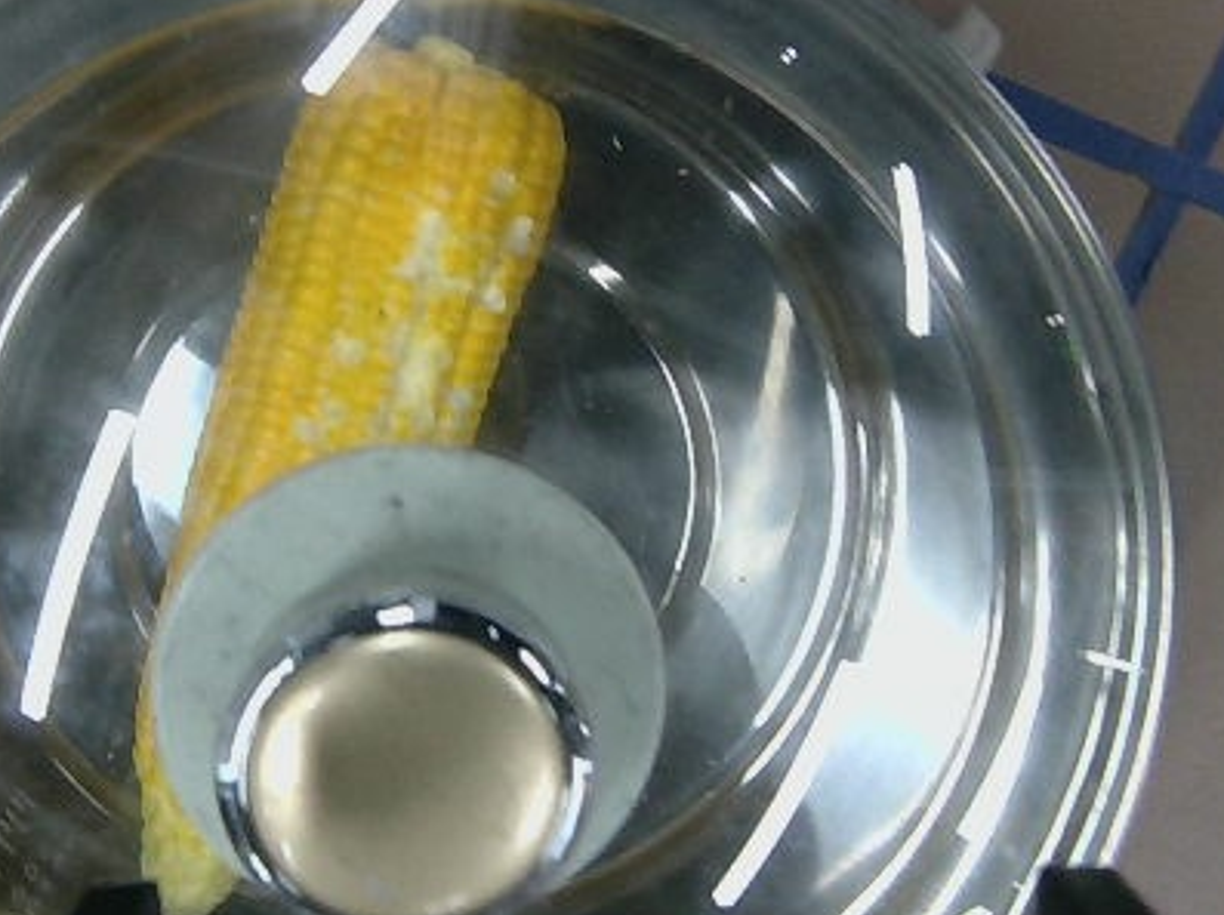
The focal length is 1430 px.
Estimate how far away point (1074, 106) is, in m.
0.39
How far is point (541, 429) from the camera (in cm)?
34.1
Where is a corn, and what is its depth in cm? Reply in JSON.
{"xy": [420, 186], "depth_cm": 26.3}
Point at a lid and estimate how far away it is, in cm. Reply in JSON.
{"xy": [818, 365], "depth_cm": 29.5}
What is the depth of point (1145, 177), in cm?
39.2
